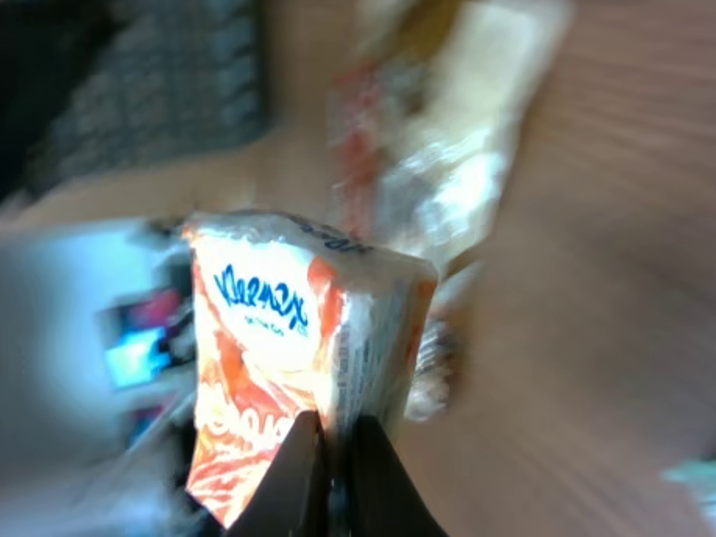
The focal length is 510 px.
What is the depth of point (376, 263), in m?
0.096
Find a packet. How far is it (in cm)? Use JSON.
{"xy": [312, 300], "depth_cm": 9.0}
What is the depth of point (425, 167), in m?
0.236
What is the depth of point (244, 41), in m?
0.525
